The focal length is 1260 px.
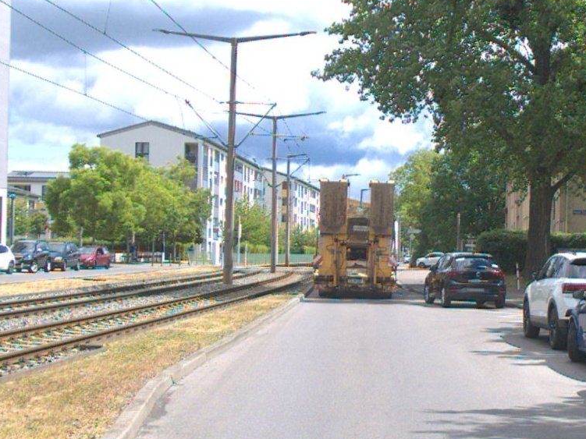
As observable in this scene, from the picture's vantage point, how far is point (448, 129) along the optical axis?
4584cm

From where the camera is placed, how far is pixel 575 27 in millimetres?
40252

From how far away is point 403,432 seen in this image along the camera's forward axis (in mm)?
10767

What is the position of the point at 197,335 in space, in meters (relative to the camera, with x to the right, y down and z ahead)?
(-1.61, 1.89, 21.56)

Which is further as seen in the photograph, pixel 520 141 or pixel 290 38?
pixel 290 38

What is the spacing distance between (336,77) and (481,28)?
210 inches

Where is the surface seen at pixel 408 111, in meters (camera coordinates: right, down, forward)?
(4.07, -3.62, 44.21)

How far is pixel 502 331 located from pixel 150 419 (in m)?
14.2

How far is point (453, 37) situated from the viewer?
43.9m

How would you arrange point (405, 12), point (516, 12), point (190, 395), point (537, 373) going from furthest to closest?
1. point (516, 12)
2. point (405, 12)
3. point (537, 373)
4. point (190, 395)

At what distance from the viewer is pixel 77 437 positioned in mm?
9947

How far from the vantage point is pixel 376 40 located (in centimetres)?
4256

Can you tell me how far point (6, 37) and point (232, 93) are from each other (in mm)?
31679

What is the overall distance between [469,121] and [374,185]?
723 centimetres

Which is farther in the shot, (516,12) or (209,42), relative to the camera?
(209,42)

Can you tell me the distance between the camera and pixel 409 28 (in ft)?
146

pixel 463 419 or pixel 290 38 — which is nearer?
pixel 463 419

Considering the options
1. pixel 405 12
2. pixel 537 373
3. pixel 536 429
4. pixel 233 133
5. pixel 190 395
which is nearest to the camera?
pixel 536 429

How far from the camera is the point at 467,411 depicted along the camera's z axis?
40.7 feet

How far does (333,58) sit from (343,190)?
302 inches

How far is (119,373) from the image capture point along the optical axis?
583 inches

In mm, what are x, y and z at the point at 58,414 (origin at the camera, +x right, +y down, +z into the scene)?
(-2002, 1600, 11008)

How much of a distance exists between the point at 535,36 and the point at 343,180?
8609 mm
